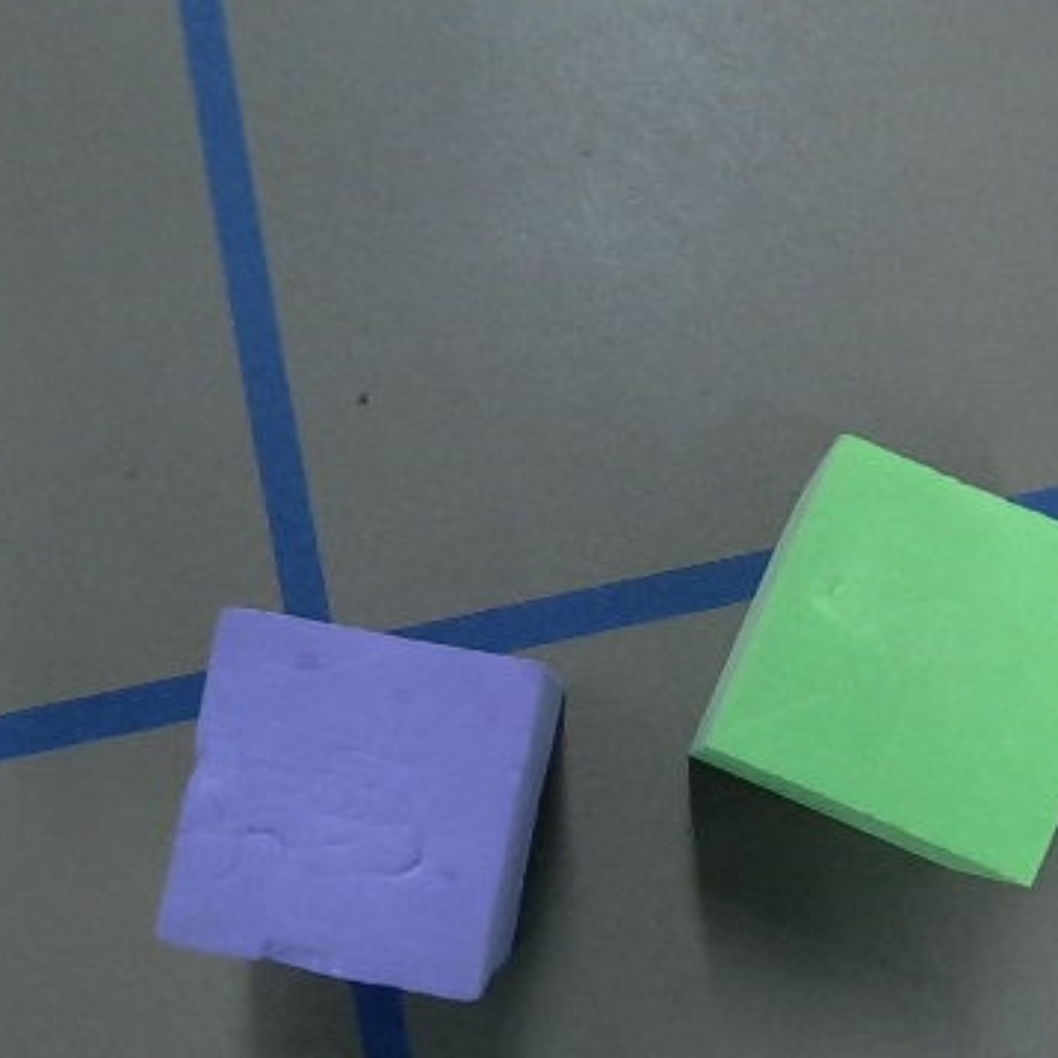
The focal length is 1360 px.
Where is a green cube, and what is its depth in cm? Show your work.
Pixel: (932, 645)
Edges: (858, 825), (994, 498)
Size in the image = √((994 − 858)² + (825 − 498)²) = 354 px
True size ≈ 5.4 cm
Depth = focal length × true size ÷ size in the image = 1360 × 5.4 ÷ 354 = 20.7 cm
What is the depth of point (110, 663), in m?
0.268
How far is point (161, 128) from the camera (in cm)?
27.4
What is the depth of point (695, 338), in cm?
27.0
